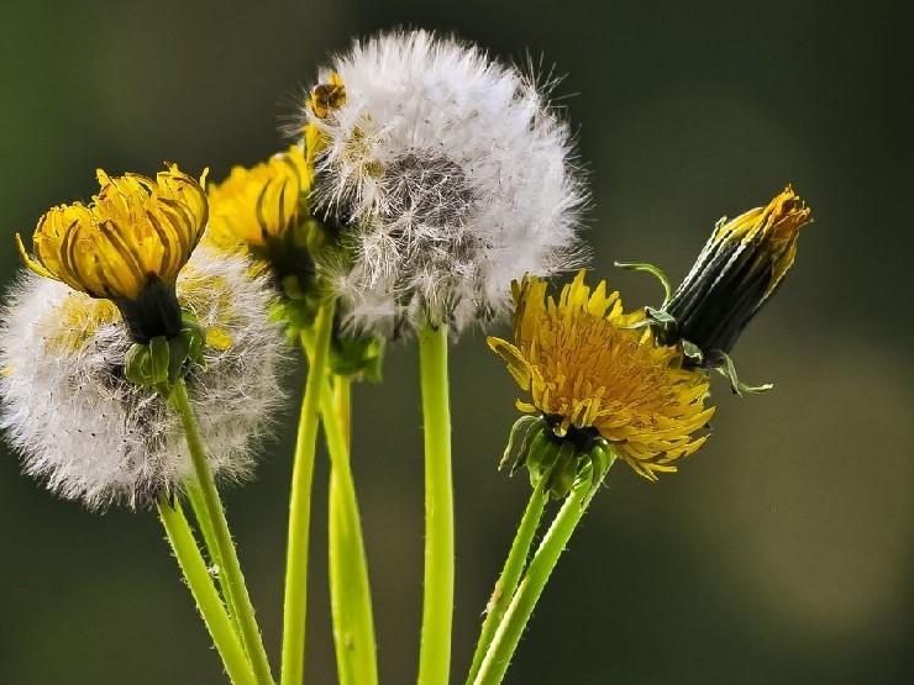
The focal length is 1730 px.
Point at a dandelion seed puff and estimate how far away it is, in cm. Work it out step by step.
Location: (440, 182)
Opposite edges: (393, 33), (482, 320)
Size in the image = sqrt((482 - 393)^2 + (320 - 33)^2) = 300 px
Physical size ≈ 4.6 cm
Depth = focal length * physical size / size in the image = 1730 * 4.6 / 300 = 26.5 cm
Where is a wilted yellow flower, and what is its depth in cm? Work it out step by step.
Location: (604, 374)
Opposite edges: (513, 295), (695, 448)
Size in the image = sqrt((695 - 513)^2 + (448 - 295)^2) = 238 px
Physical size ≈ 3.4 cm
Depth = focal length * physical size / size in the image = 1730 * 3.4 / 238 = 24.7 cm
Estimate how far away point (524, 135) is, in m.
0.270
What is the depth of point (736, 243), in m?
0.252
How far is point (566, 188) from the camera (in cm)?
27.3
